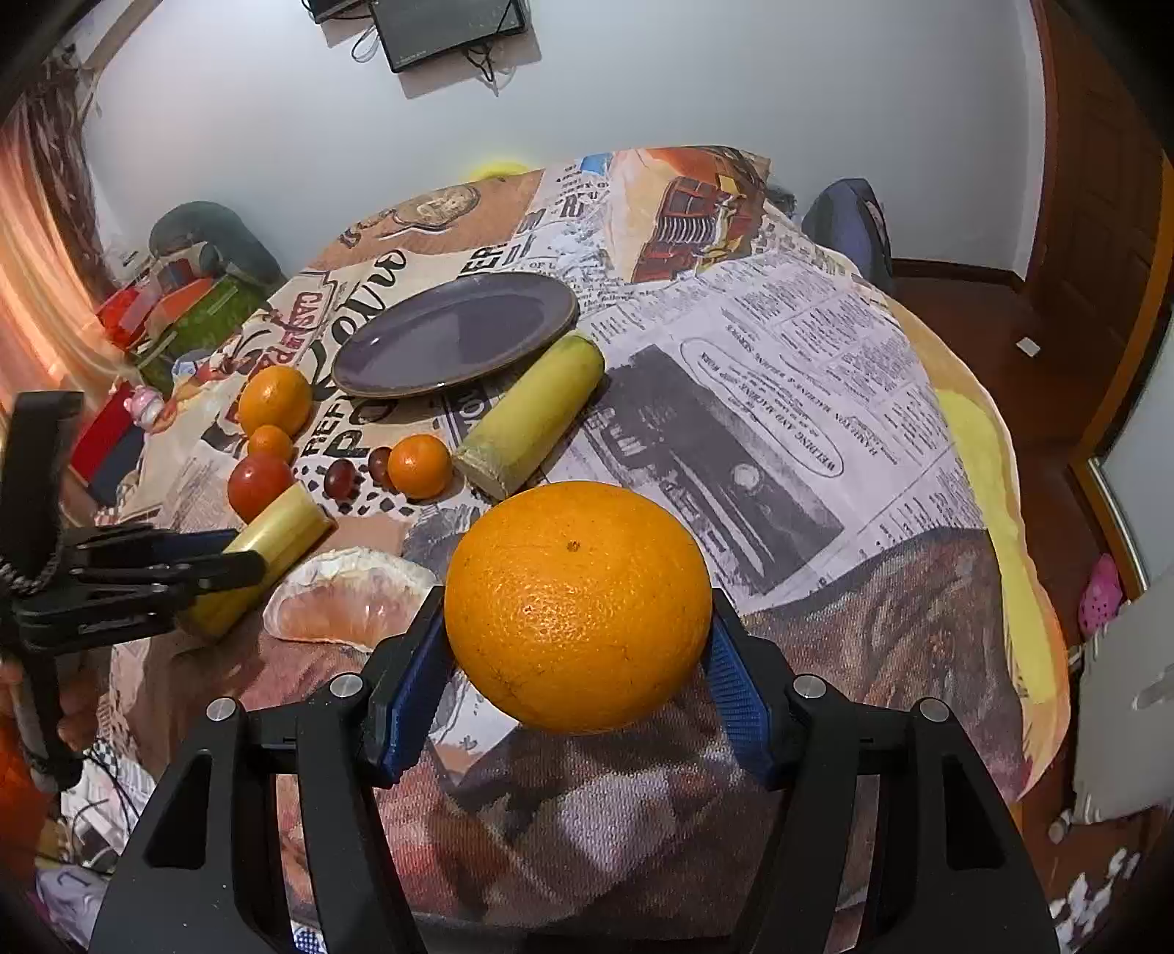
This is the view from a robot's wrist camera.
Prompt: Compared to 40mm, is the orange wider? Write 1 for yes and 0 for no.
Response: 1

